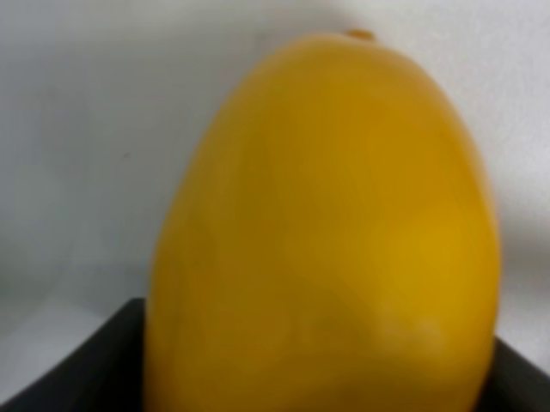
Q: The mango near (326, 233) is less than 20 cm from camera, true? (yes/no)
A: yes
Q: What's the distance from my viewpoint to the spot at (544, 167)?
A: 10.6 cm
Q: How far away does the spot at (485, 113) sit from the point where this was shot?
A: 10.4 cm
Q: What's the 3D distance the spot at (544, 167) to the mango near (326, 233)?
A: 5.9 cm
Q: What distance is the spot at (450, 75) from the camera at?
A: 10.3 cm
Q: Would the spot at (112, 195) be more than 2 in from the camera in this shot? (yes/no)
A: yes
